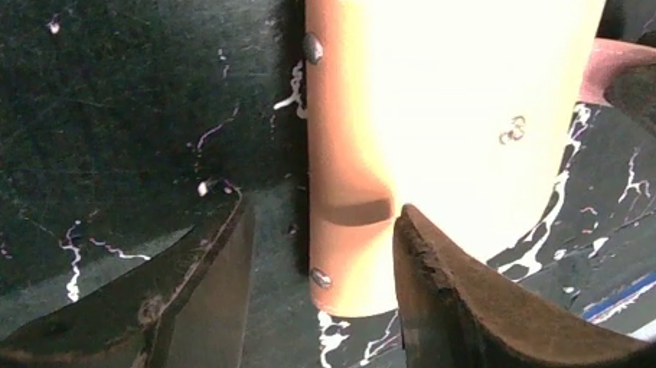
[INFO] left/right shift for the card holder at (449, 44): Right by 27mm
